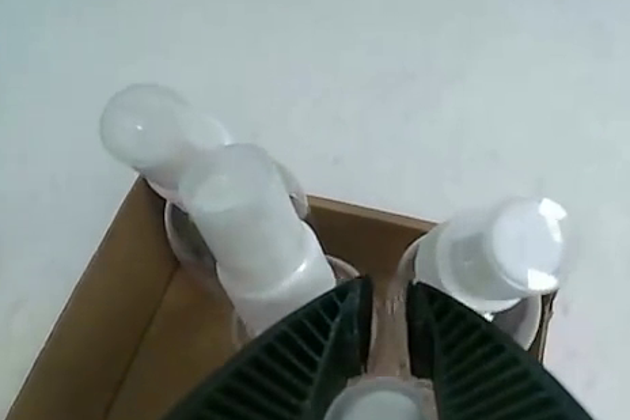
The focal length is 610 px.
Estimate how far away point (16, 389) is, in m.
0.26
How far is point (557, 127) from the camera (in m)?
0.29
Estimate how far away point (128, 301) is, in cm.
24.3
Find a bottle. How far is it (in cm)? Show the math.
Position in the image: (272, 264)
Edge pixels: (213, 253), (293, 209)
Span in pixels = sqrt((293 - 213)^2 + (253 - 209)^2) = 91 px
Actual span: about 1.7 cm
Depth = focal length * actual span / span in pixels = 610 * 1.7 / 91 = 11.4 cm
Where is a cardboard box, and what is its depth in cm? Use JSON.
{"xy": [140, 335], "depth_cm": 25.7}
